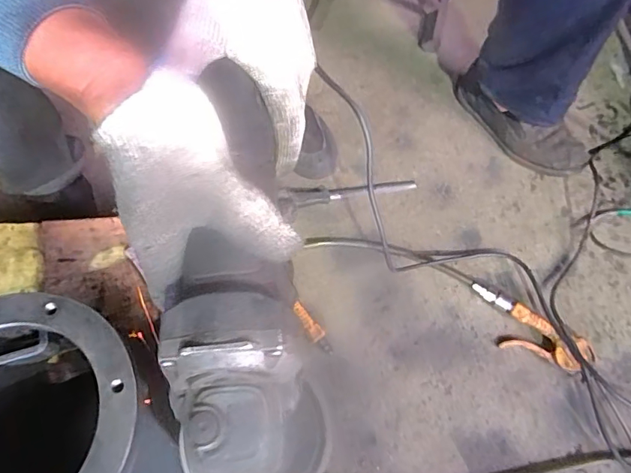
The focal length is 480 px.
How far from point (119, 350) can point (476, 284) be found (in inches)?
22.09

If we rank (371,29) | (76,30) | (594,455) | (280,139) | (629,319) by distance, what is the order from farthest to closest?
(371,29) > (629,319) > (594,455) > (280,139) > (76,30)

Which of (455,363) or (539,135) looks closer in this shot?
(455,363)

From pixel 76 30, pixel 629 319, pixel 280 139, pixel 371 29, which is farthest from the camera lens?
pixel 371 29

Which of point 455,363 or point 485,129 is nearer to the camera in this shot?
point 455,363

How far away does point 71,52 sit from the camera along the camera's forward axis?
0.25m

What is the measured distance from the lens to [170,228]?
9.85 inches

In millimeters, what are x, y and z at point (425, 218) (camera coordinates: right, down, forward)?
(183, -31, 808)

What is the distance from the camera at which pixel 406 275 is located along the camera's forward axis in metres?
0.76

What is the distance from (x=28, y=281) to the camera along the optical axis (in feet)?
2.04

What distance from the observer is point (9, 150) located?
0.57 meters

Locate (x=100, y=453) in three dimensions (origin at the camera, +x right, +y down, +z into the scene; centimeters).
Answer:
(-12.7, 12.8, 28.5)

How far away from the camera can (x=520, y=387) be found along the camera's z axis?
68.2 cm

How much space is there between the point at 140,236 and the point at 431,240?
0.61 m

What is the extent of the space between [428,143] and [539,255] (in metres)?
0.27

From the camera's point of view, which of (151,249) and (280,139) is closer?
(151,249)

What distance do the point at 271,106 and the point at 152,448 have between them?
222mm

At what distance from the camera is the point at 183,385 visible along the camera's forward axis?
24.1cm

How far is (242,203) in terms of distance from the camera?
239mm

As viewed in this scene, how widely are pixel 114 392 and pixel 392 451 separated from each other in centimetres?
46.9

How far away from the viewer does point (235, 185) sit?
0.24m

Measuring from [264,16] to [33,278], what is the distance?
500mm

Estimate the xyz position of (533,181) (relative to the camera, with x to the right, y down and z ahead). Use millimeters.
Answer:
(374, -95, 828)
